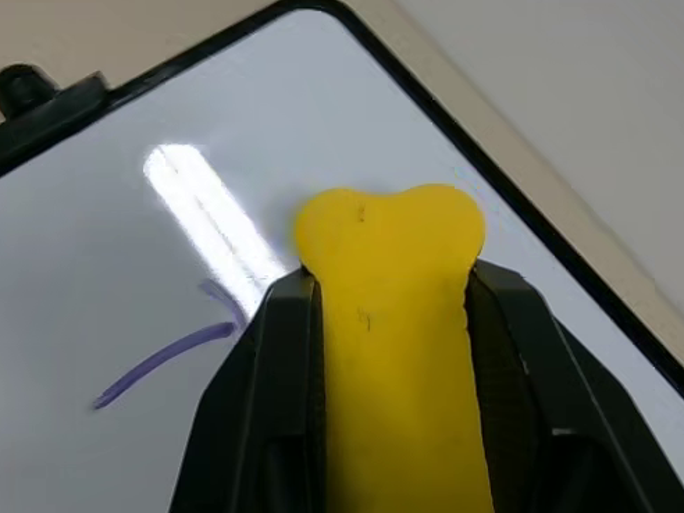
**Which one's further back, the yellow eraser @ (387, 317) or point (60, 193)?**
point (60, 193)

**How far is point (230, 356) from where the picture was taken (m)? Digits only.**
0.076

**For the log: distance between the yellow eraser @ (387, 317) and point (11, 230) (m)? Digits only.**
0.079

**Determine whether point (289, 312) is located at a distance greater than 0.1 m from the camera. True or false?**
False

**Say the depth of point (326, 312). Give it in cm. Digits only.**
9.4

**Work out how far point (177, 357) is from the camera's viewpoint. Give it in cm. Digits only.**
10.8

